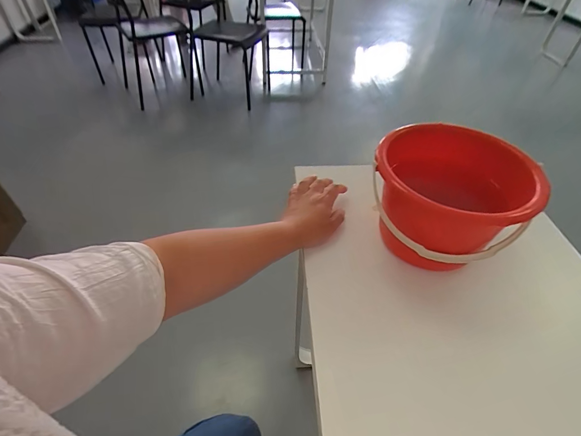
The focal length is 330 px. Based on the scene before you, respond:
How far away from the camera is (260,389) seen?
1.079 meters

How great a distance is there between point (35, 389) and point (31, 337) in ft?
0.112

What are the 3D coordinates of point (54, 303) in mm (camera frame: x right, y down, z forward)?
(-161, 59, 225)

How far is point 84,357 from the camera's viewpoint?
0.775ft

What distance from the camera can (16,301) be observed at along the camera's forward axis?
0.671 ft

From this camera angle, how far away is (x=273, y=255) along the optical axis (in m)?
0.422

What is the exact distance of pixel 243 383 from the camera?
1.085 meters

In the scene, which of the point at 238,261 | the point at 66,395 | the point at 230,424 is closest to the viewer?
the point at 66,395

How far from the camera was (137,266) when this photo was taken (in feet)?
0.945

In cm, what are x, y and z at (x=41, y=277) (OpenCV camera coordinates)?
(-17.4, 4.2, 22.9)

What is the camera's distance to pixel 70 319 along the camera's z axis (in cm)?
22.7

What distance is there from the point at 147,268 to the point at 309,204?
25.0 centimetres

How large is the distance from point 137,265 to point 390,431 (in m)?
0.681

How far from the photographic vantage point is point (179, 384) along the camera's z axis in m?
1.085

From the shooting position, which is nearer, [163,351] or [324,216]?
[324,216]

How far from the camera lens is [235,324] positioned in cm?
105.6

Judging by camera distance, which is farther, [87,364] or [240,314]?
[240,314]

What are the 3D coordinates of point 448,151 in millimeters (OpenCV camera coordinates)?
(214, -91, 446)

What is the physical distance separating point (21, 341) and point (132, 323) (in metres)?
0.080

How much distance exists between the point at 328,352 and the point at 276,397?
17.14 inches

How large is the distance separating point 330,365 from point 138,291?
1.945 feet

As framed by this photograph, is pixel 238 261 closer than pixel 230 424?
Yes

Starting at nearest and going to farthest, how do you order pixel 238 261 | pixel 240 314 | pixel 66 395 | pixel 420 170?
pixel 66 395
pixel 238 261
pixel 420 170
pixel 240 314
